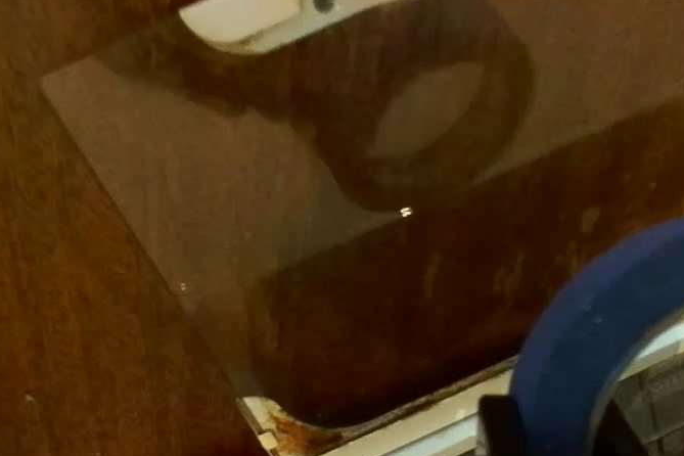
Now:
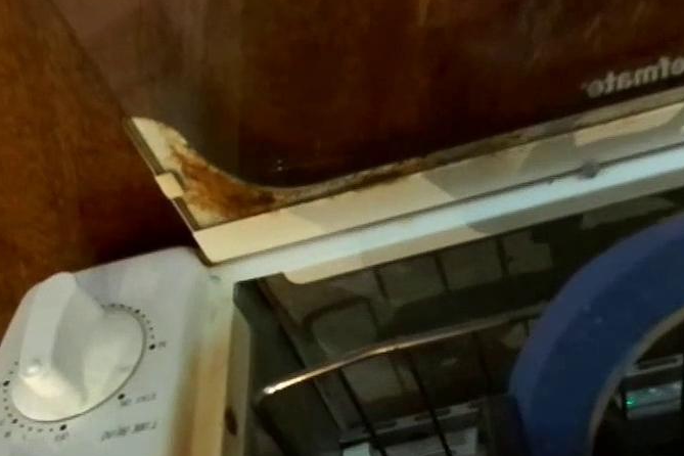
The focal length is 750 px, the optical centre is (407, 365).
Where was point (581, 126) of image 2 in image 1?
hidden
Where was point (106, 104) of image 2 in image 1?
[208, 390]
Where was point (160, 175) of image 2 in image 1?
[261, 434]
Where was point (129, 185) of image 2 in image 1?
[221, 446]
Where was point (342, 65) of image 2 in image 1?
[377, 334]
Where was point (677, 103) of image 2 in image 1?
hidden
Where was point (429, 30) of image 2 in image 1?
[436, 301]
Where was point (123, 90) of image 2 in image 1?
[221, 378]
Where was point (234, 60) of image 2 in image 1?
[301, 344]
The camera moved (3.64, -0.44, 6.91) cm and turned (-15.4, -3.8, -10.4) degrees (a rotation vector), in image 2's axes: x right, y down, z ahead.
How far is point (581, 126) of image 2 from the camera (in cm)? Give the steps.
Same point in image 1: hidden, so can't triangulate
Estimated depth ~ 23.2 cm
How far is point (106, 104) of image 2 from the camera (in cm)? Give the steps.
Same point in image 1: (208, 390)
Lens distortion: small
With the camera's turn undone = (208, 390) rotated by (15.4, 3.8, 10.4) degrees = (272, 154)
Parallax in x = 272 - 106 = 166 px
Pixels from centre = 272 - 407 = -135 px
Depth = (focal length * move right - pixels from centre * move ahead) / parallax = (750 * 3.64 - (-135) * 6.91) / 166 = (2730 - (-932.85)) / 166 = 3662.85 / 166 = 22.1 cm
